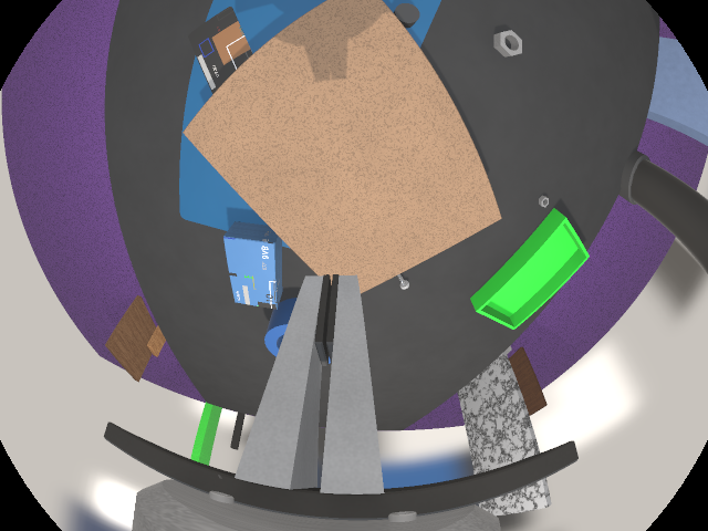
How far does the surface at (575, 184) lie from the point of view of this shot? Report lengths in inches. Digits only.
Answer: 8.7
I want to know how far the cap at pixel (407, 14) is from the camera. Report lengths in inches. Digits only.
Answer: 4.8
From where this photo was taken, how far away is the nut at pixel (513, 43)? Report lengths in inches. Digits only.
Answer: 5.2
Judging from the image, how far is the tray at pixel (534, 276) from the surface at (108, 225)? Report lengths in inches. Digits only.
Answer: 95.3
What's the depth of the card at pixel (220, 47) in this frame? Report lengths in inches. Digits only.
Answer: 5.6
